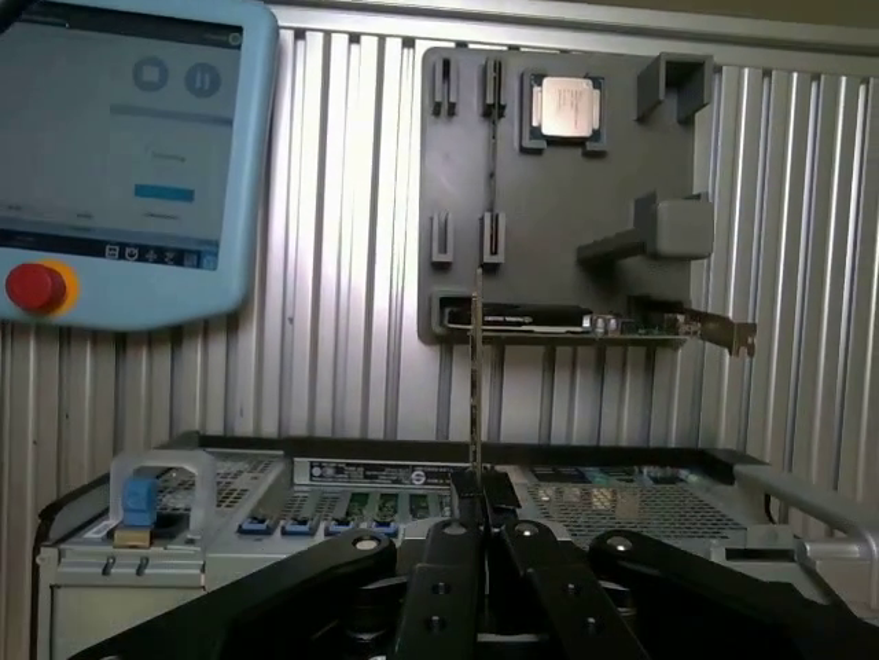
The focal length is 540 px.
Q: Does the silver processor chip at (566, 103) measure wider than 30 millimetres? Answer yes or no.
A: yes
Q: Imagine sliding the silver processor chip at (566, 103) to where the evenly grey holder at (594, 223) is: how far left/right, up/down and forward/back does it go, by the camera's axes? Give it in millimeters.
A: right by 24 millimetres / down by 82 millimetres / forward by 18 millimetres
